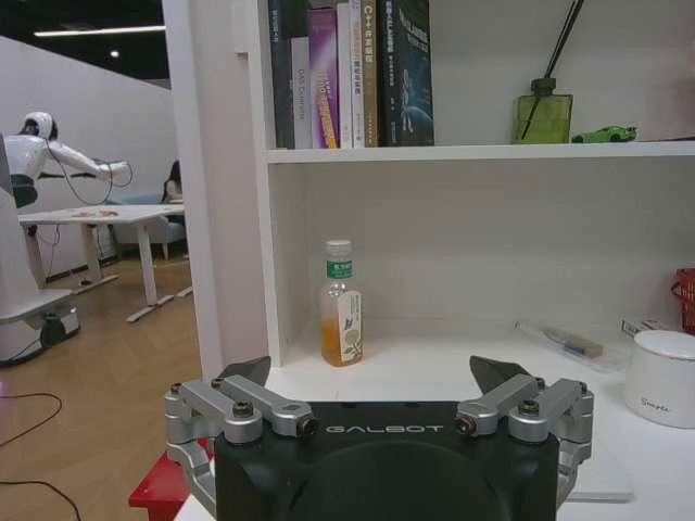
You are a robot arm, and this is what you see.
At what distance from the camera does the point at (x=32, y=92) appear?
386 cm
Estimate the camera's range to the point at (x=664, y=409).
52 cm
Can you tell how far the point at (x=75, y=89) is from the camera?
431 cm
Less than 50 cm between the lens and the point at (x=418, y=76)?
No
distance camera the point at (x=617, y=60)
75 cm
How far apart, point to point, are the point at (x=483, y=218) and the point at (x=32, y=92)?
461 cm
